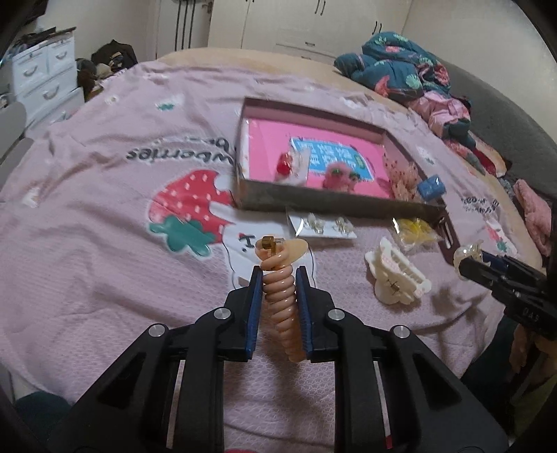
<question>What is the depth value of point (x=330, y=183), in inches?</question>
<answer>About 9.7in.</answer>
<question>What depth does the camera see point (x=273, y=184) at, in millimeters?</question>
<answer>About 189mm.</answer>
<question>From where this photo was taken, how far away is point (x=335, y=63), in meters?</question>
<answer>About 1.141m.</answer>
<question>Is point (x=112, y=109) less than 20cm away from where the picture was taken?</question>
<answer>No.</answer>
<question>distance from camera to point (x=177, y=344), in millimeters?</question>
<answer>About 62mm.</answer>
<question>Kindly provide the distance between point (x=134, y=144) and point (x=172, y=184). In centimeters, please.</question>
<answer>About 10.8cm.</answer>
